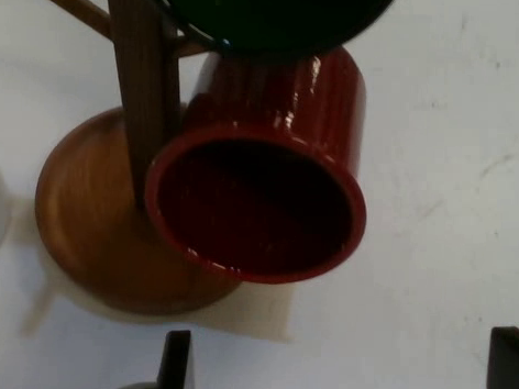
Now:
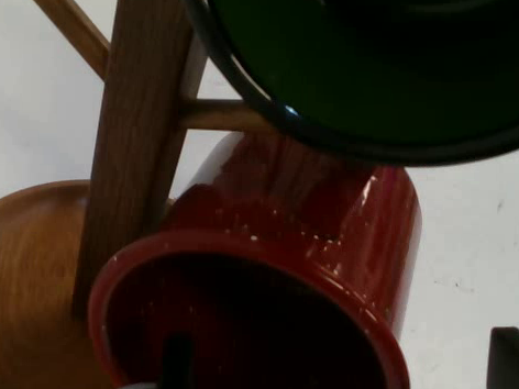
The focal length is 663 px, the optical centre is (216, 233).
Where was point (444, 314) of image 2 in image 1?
[425, 133]
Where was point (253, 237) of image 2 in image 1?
[235, 123]
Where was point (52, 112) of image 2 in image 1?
[74, 60]
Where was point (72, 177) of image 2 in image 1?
[106, 108]
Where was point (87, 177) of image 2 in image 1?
[119, 106]
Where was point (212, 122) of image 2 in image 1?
[192, 50]
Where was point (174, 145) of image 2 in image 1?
[172, 72]
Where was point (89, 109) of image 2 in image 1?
[102, 48]
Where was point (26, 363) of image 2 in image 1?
[118, 250]
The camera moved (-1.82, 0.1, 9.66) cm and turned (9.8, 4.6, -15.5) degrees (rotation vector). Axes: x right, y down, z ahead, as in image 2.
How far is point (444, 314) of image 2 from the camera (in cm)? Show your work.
Match in image 1: (425, 133)
Lens distortion: small
Without the rotation = (425, 133) rotated by (-9.8, -4.6, 15.5) degrees = (371, 298)
Parallax in x = 371 − 444 = -73 px
Pixels from centre = 371 − 216 = 155 px
Depth = (focal length × move right − pixels from centre × move ahead) ÷ parallax = (663 × (-1.82) − 155 × 9.66) ÷ (-73) = (-1206.66 − 1497.3) ÷ (-73) = -2703.96 ÷ (-73) = 37.0 cm
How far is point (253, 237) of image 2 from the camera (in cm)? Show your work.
Match in image 1: (235, 123)
Lens distortion: small
Without the rotation = (235, 123) rotated by (-9.8, -4.6, 15.5) degrees = (196, 238)
Parallax in x = 196 − 253 = -57 px
Pixels from centre = 196 − 216 = -20 px
Depth = (focal length × move right − pixels from centre × move ahead) ÷ parallax = (663 × (-1.82) − (-20) × 9.66) ÷ (-57) = (-1206.66 − (-193.2)) ÷ (-57) = -1013.46 ÷ (-57) = 17.8 cm
